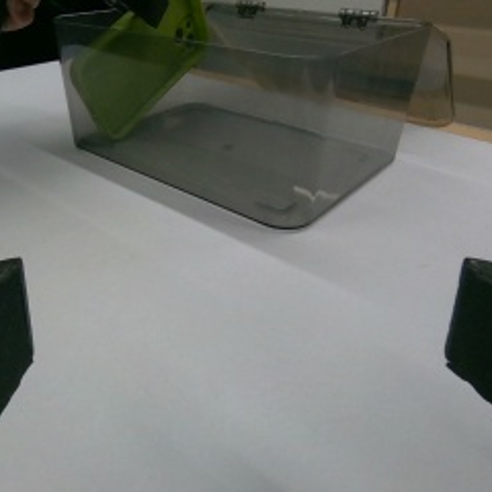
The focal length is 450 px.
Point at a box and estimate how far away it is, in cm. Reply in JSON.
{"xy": [242, 101], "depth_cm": 24.1}
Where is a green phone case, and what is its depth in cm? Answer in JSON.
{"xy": [136, 60], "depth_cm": 28.0}
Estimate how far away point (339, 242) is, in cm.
25.4
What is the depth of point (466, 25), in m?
1.210
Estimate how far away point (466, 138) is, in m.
0.392
